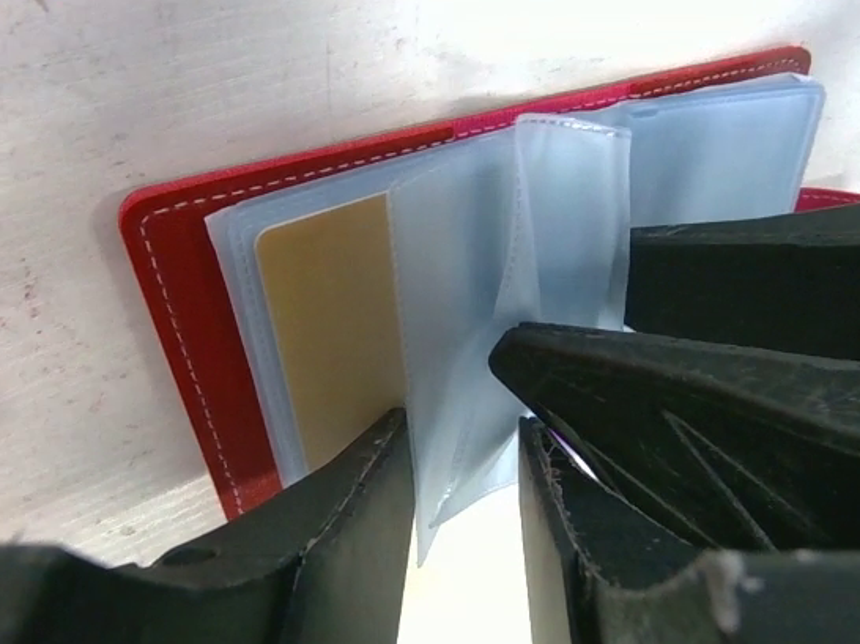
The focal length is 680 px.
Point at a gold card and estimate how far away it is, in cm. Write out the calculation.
Position in the image: (326, 263)
Endpoints: (279, 348), (397, 320)
Apparent span = √((397 - 279)² + (348 - 320)²) = 121 px
True span ≈ 2.3 cm
Depth = focal length · true span / apparent span = 680 · 2.3 / 121 = 12.9 cm
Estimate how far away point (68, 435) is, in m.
0.12
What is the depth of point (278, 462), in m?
0.14
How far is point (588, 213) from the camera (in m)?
0.14
